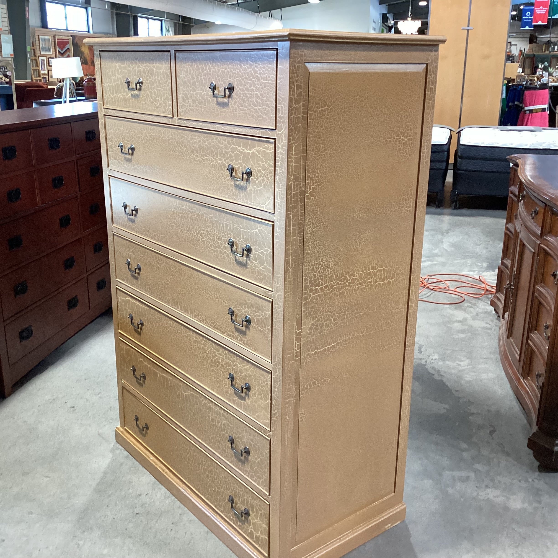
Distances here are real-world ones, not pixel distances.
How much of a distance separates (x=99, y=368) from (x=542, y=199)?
7.71 feet

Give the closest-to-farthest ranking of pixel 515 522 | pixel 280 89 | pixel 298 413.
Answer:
pixel 280 89
pixel 298 413
pixel 515 522

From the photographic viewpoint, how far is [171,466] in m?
2.15

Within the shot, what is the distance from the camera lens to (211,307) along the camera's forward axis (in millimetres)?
1727

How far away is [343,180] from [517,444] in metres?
1.61

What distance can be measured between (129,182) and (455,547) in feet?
5.42

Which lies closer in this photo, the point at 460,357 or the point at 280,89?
the point at 280,89

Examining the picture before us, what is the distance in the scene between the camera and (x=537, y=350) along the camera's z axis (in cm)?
245

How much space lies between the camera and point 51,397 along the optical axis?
2771 millimetres

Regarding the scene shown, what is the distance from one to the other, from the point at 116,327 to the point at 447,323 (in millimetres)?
2222

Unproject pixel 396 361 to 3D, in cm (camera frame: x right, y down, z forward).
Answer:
(37, 26, 180)

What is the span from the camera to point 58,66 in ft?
19.4

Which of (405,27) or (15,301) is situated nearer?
(15,301)

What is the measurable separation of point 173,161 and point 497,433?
1.83 metres

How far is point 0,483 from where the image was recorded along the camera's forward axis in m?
2.17

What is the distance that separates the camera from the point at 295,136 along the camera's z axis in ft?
4.33

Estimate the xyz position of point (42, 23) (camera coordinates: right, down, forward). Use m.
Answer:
(-6.25, -6.75, 15.01)

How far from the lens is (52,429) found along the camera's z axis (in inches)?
99.2

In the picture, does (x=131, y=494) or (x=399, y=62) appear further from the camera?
(x=131, y=494)

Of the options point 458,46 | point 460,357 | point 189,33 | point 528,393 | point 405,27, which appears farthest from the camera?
point 189,33

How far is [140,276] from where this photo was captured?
206cm

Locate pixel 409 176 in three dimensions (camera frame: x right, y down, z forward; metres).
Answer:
(0.37, -0.29, 1.60)

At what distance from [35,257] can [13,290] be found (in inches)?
9.4
